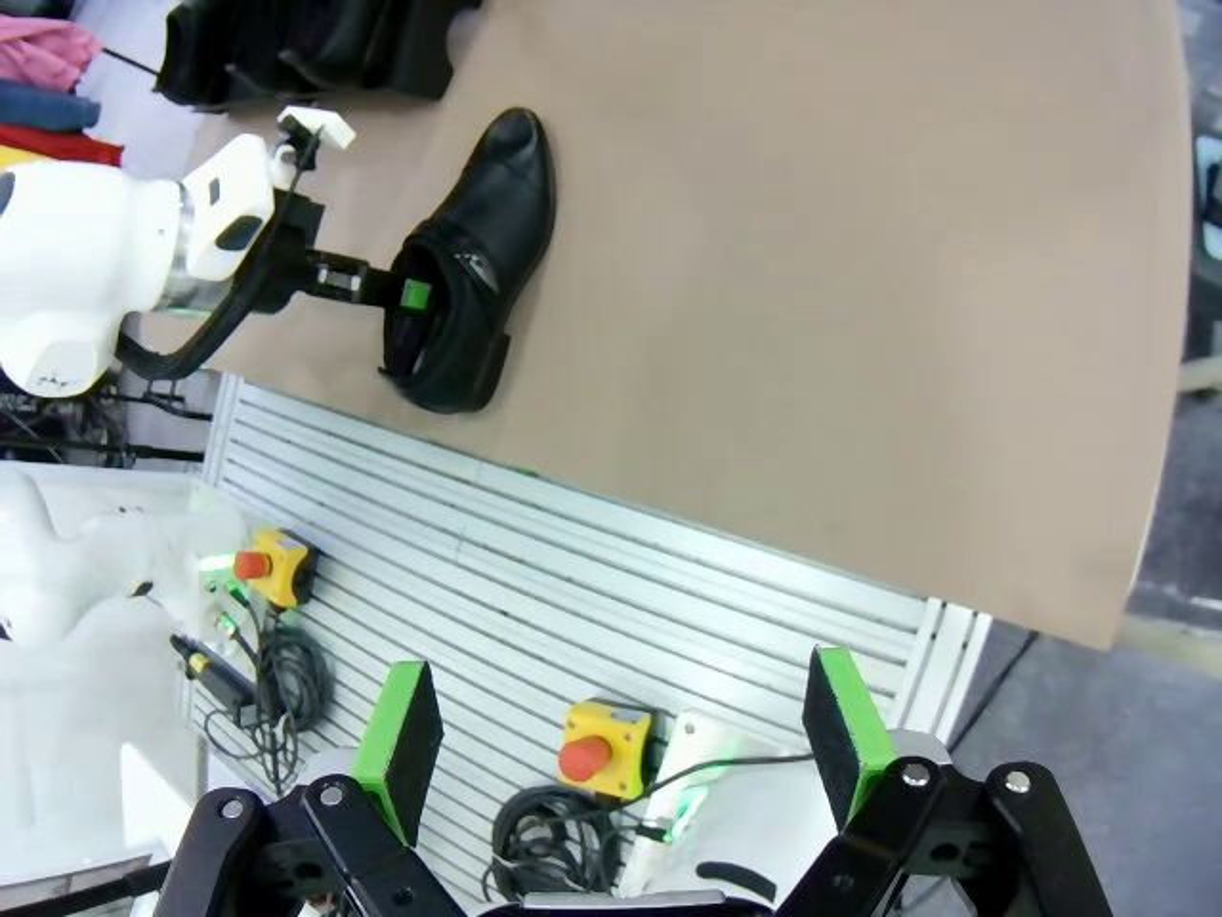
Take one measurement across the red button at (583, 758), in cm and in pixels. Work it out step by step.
Actual size ≈ 4.4 cm
Edge pixels: (560, 758), (610, 758)
Apparent size = 610 - 560 = 50 px
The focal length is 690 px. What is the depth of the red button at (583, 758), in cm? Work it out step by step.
Depth = focal length × actual size / apparent size = 690 × 4.4 / 50 = 60.7 cm
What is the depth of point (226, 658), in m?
0.902
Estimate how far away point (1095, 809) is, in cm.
101.4
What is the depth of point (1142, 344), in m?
0.367
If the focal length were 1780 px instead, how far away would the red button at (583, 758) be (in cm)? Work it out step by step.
Depth = focal length × actual size / apparent size = 1780 × 4.4 / 50 = 156.6 cm
